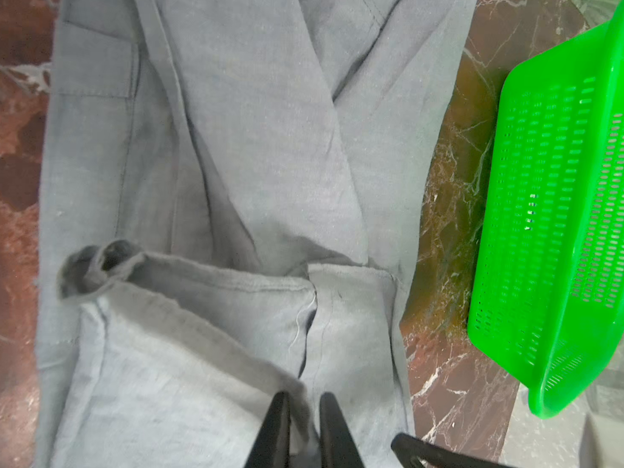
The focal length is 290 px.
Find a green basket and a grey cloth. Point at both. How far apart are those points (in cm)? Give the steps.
Green basket: at (594, 102), depth: about 21.5 cm
Grey cloth: at (244, 117), depth: about 14.4 cm
Difference in the image plane: about 25.2 cm
Depth difference = 21.5 - 14.4 = 7.1 cm
Distance = sqrt(difference in the image plane^2 + depth difference^2) = sqrt(25.2^2 + 7.1^2) = 26.2 cm
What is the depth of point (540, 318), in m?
0.268
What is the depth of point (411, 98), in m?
0.223
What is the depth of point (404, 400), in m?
0.234
